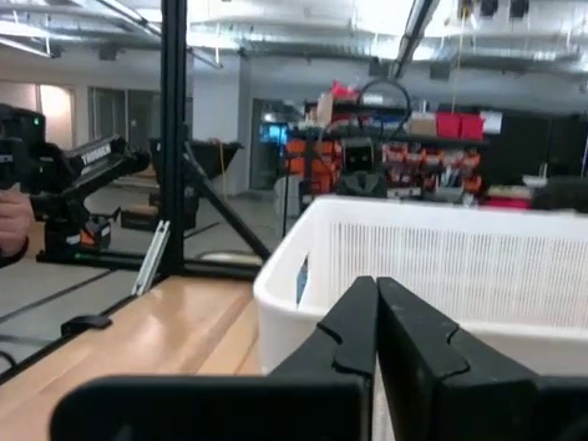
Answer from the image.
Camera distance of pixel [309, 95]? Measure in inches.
~191.6 in
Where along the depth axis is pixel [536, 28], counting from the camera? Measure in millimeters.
~3527 mm
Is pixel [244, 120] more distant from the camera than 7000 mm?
no
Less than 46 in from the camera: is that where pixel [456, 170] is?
no
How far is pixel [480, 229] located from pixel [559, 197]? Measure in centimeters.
~237.8 cm
